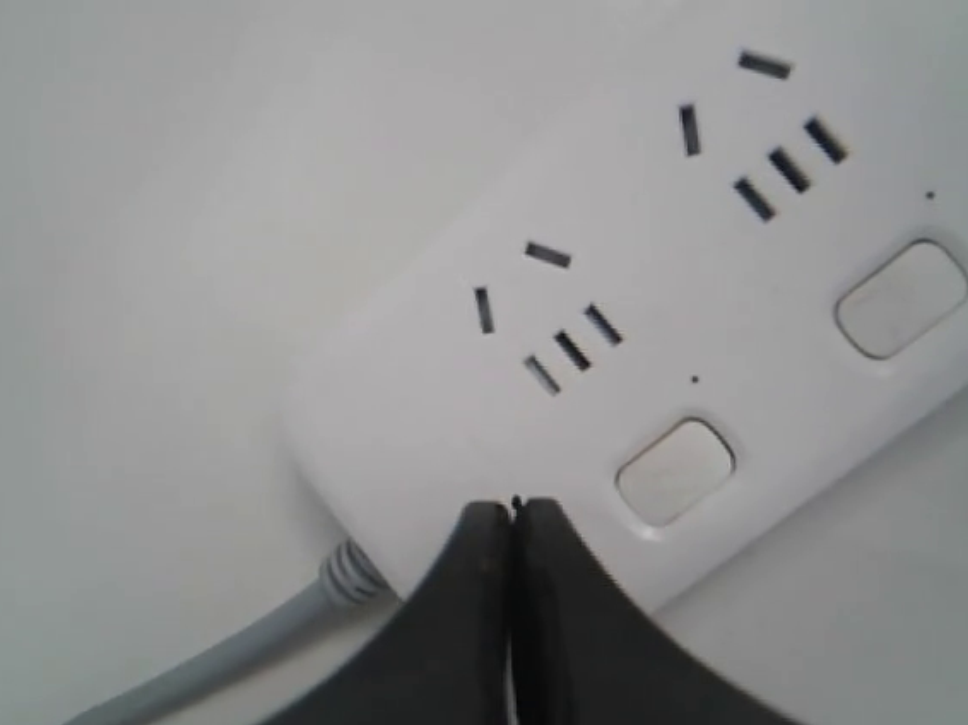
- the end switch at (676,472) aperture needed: 0.4 inches.
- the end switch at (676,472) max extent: 0.7 inches.
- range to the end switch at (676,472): 5.0 inches.
